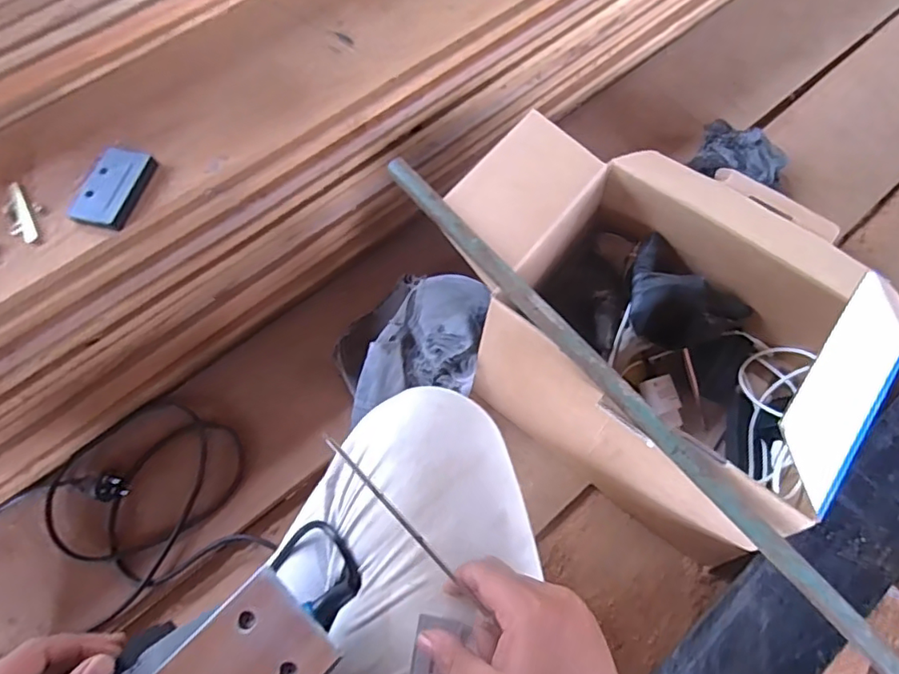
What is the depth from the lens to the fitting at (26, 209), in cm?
50.5
